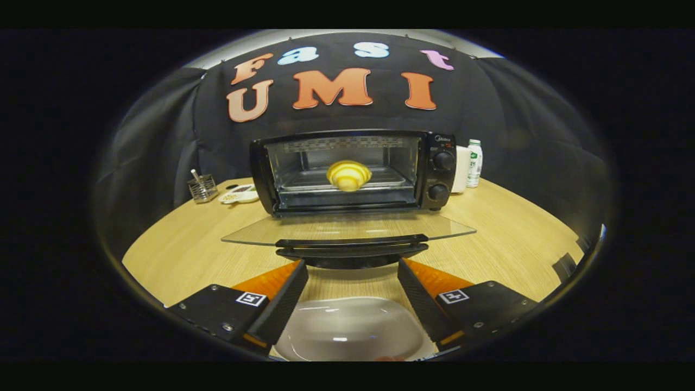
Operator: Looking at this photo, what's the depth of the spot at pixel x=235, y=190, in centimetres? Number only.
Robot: 51.1
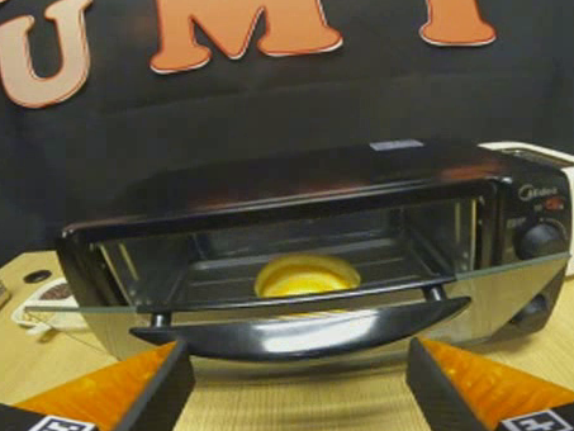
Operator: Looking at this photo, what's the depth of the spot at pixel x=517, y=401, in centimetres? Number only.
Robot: 9.1
